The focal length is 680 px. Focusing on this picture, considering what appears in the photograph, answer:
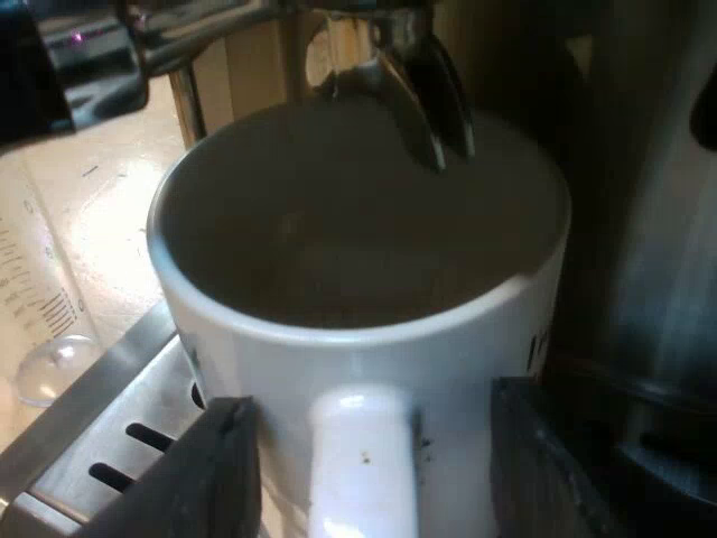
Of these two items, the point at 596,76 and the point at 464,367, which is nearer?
the point at 464,367

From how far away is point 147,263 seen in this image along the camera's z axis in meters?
0.34

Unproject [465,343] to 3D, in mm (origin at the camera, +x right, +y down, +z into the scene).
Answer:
(16, 10, 111)

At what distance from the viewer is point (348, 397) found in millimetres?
110

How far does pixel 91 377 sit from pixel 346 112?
140mm

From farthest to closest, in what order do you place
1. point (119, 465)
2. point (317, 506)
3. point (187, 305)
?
point (119, 465)
point (187, 305)
point (317, 506)

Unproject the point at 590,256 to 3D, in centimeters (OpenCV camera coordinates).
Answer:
(6.0, -0.7, 18.6)

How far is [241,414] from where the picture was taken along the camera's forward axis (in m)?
0.11

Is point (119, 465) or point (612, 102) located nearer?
point (612, 102)

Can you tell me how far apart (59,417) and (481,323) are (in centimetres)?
16.4

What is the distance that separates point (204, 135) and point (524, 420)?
5.64 inches

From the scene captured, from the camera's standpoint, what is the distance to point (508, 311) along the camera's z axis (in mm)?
113

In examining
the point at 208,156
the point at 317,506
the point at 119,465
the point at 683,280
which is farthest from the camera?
the point at 119,465

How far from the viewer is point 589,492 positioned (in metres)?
0.08

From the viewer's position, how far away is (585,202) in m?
0.17

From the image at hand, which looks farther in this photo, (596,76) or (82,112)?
(596,76)

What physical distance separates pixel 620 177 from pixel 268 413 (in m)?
0.10

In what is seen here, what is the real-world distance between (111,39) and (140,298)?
0.807 ft

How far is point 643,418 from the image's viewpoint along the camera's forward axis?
8.03 inches

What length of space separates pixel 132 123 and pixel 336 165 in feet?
1.16

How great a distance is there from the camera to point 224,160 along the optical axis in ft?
0.49

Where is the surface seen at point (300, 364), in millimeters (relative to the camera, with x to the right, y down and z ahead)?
(-11, 13, 109)

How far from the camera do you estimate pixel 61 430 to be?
215 mm
